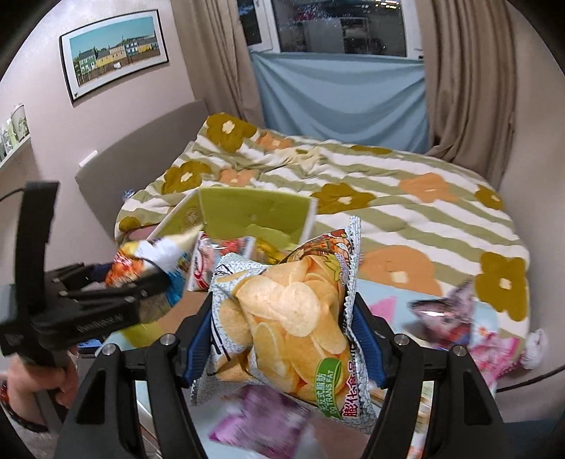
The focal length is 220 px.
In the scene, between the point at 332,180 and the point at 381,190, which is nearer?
the point at 381,190

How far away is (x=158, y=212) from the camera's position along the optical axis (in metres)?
0.812

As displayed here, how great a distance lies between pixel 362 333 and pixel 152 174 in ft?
4.505

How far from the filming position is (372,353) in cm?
6.9

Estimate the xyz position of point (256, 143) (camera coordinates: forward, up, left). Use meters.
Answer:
(1.107, 0.538, 0.144)

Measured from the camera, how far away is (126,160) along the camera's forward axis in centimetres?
94.2

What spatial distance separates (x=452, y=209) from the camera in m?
0.674

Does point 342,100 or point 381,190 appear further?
point 342,100

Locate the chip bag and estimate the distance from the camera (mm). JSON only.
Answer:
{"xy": [292, 311], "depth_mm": 79}

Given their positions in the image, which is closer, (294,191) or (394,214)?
(394,214)

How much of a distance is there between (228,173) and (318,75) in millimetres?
909

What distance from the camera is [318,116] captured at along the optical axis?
1.351 m

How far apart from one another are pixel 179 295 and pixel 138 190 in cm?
116.6

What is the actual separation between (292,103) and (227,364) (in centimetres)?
163.9

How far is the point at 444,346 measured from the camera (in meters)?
0.209

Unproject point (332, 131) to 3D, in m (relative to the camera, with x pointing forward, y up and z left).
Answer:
(1.398, 0.795, -0.357)

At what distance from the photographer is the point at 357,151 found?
1020 millimetres

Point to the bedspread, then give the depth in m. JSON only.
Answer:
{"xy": [405, 176], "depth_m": 0.853}

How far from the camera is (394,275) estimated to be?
0.549 m
